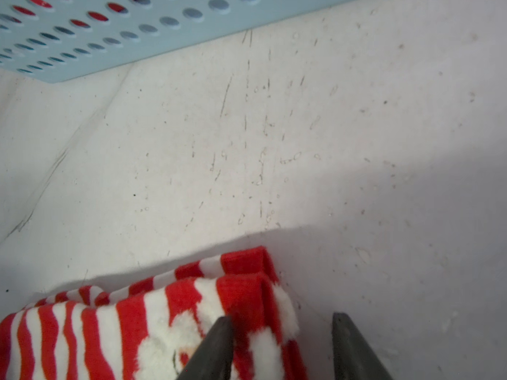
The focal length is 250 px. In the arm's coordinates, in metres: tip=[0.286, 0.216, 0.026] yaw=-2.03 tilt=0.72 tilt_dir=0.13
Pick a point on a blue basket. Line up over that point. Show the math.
Blue basket: at (52, 27)
Where the gripper would land: (281, 329)
Gap right in the image ~ -0.123 m
Gap up in the image ~ 0.137 m
Image right, in the arm's axes = (cos(yaw), sin(yaw)) = (cos(-2.03), sin(-2.03)) = (-0.443, -0.896)
Image up, in the arm's axes = (-sin(yaw), cos(yaw)) = (0.896, -0.443)
Move = gap right * image right + gap up * image up = -0.123 * (-0.443, -0.896) + 0.137 * (0.896, -0.443) = (0.177, 0.050) m
Goal = tip + move = (0.286, 0.216) + (0.177, 0.050) = (0.463, 0.266) m
Distance to move = sqrt(0.177**2 + 0.050**2) = 0.184 m
Lined up before the move (within 0.02 m)? 0.184 >= 0.02, so no
